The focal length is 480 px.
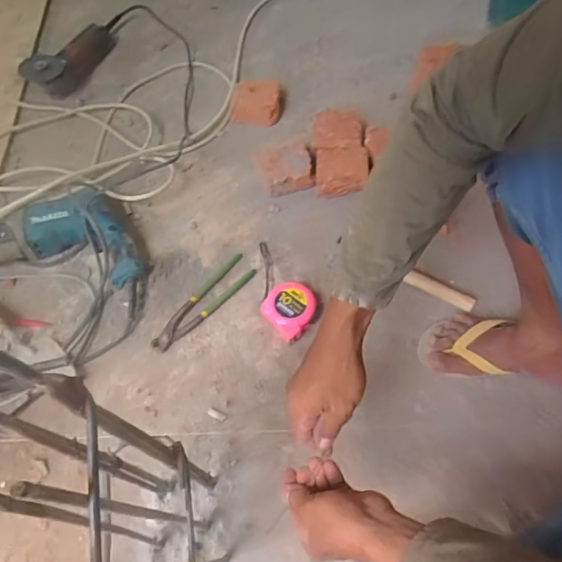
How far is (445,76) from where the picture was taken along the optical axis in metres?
0.40

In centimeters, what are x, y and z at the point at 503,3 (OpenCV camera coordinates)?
(53.6, -66.9, 116.6)

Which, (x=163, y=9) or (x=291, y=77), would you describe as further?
(x=163, y=9)

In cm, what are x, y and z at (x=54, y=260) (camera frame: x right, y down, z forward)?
(-41.4, -3.7, 88.2)

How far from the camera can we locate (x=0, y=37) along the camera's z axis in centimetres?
121.3

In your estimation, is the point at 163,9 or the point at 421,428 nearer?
the point at 421,428

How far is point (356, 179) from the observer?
0.94 m

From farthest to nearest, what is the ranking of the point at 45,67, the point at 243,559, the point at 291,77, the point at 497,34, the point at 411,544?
the point at 291,77
the point at 45,67
the point at 243,559
the point at 411,544
the point at 497,34

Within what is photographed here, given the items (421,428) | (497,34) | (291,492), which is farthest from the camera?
(421,428)

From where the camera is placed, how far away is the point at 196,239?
90.0cm

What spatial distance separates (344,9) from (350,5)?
38mm

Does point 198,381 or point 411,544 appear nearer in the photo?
point 411,544

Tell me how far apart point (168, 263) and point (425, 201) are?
1.858 feet

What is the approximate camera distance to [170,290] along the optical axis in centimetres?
86.0

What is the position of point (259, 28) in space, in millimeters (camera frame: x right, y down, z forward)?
(-57, -669, 1280)

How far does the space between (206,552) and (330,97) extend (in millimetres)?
947

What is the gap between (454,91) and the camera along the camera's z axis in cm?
38.9

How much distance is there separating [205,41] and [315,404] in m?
1.07

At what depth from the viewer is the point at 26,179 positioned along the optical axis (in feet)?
3.10

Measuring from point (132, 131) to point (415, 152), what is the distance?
796 millimetres

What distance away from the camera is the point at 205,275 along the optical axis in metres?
0.88

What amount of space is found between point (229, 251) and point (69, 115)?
1.643ft

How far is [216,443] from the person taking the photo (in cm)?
72.5
